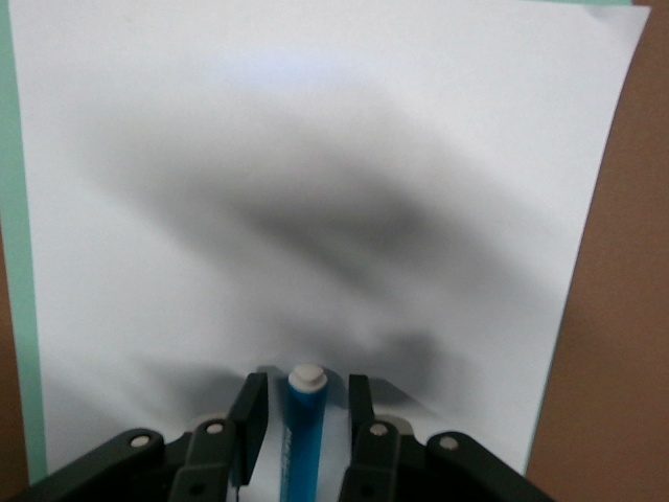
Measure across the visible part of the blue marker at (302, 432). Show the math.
Actual span ≈ 1.5 cm
Edges: (284, 431), (321, 435)
Span in pixels = √((321 − 284)² + (435 − 431)²) = 37 px
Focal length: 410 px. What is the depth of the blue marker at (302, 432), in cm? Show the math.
Depth = focal length × actual span / span in pixels = 410 × 1.5 / 37 = 16.6 cm
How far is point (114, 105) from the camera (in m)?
0.145
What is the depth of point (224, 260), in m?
0.156
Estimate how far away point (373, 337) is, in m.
0.161
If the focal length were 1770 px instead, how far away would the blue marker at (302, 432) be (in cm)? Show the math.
Depth = focal length × actual span / span in pixels = 1770 × 1.5 / 37 = 71.8 cm
